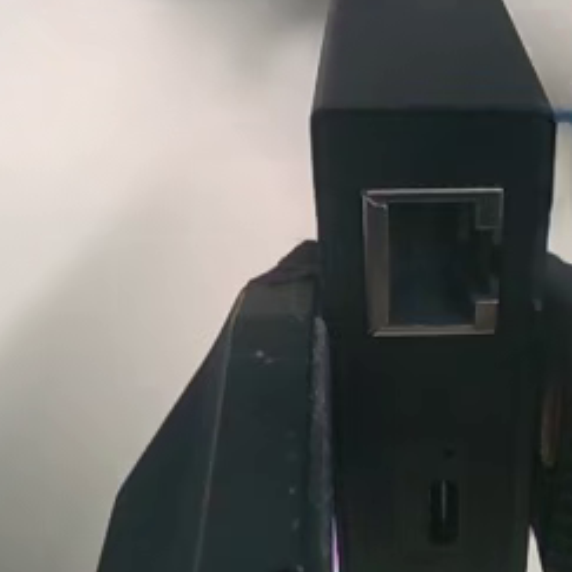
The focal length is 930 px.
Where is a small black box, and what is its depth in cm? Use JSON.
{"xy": [429, 109], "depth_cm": 7.4}
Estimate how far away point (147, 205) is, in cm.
24.3
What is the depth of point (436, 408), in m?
0.082
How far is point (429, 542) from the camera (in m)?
0.088
